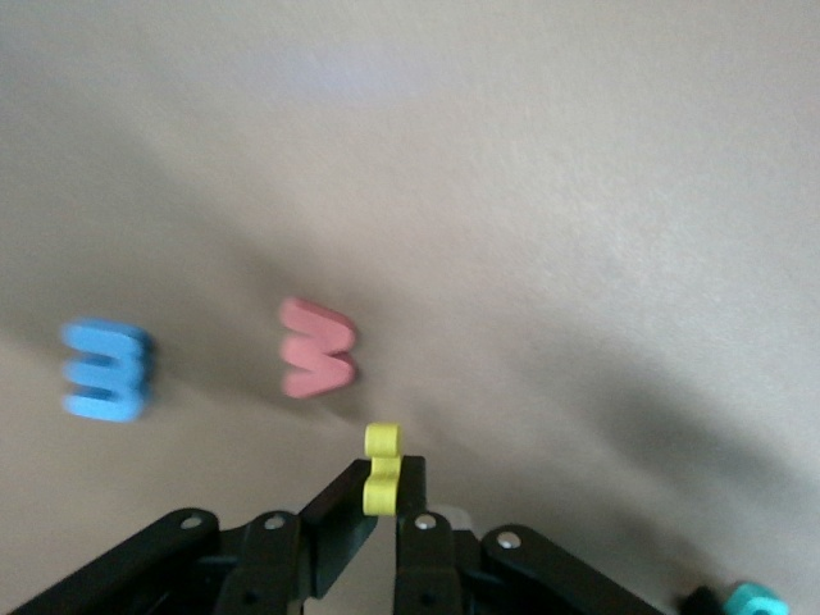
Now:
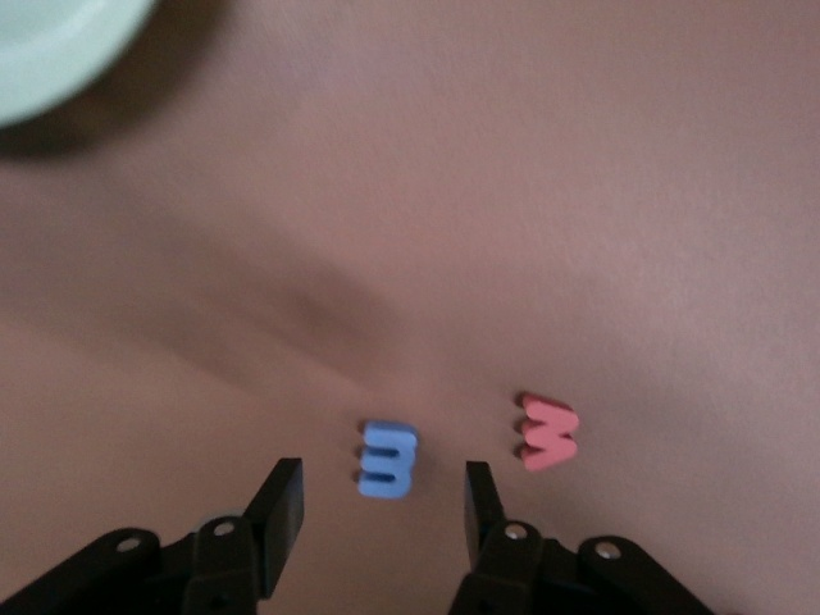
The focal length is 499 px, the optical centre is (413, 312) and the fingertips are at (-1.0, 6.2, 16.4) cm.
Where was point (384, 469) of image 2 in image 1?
[97, 382]
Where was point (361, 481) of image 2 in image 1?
[68, 395]
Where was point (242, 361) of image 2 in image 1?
out of view
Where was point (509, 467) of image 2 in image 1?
[273, 389]
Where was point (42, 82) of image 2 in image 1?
out of view
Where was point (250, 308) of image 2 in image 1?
out of view
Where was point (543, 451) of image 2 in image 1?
[309, 373]
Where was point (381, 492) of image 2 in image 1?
[97, 413]
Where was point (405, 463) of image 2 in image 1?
[124, 374]
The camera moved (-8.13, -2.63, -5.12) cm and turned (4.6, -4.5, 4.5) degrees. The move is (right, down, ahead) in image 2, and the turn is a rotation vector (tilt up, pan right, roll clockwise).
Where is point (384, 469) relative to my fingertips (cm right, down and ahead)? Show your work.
Same point in image 1: (97, 382)
Lens distortion: small
With the camera's turn undone = (97, 382) rotated by (-4.6, 4.5, -4.5) degrees = (153, 442)
Disparity in x = 153 - 384 = -231 px
Pixels from centre = 153 - 413 = -260 px
Depth = (focal length * move right - pixels from centre * move ahead) / disparity = (499 * (-8.13) - (-260) * (-5.12)) / (-231) = (-4056.87 - 1331.2) / (-231) = -5388.07 / (-231) = 23.3 cm
Right of the camera = (x - centre x) * depth / focal length = (384 - 413) * 23.3 / 499 = -1.4 cm
Down from the camera = (y - centre y) * depth / focal length = (469 - 312) * 23.3 / 499 = 7.3 cm
From the fingertips = (right, down, depth) - fingertips = (-1.4, 7.3, 23.3) - (-1.0, 6.2, 16.4) = (-0.4, 1.1, 6.9) cm
Between the fingers? no
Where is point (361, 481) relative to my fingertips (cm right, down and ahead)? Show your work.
Same point in image 1: (68, 395)
Lens distortion: small
With the camera's turn undone = (68, 395) rotated by (-4.6, 4.5, -4.5) degrees = (126, 456)
Disparity in x = 126 - 361 = -235 px
Pixels from centre = 126 - 413 = -287 px
Depth = (focal length * move right - pixels from centre * move ahead) / disparity = (499 * (-8.13) - (-287) * (-5.12)) / (-235) = (-4056.87 - 1469.44) / (-235) = -5526.31 / (-235) = 23.5 cm
Right of the camera = (x - centre x) * depth / focal length = (361 - 413) * 23.5 / 499 = -2.4 cm
Down from the camera = (y - centre y) * depth / focal length = (481 - 312) * 23.5 / 499 = 8.0 cm
From the fingertips = (right, down, depth) - fingertips = (-2.4, 8.0, 23.5) - (-1.0, 6.2, 16.4) = (-1.4, 1.8, 7.1) cm
Between the fingers? no
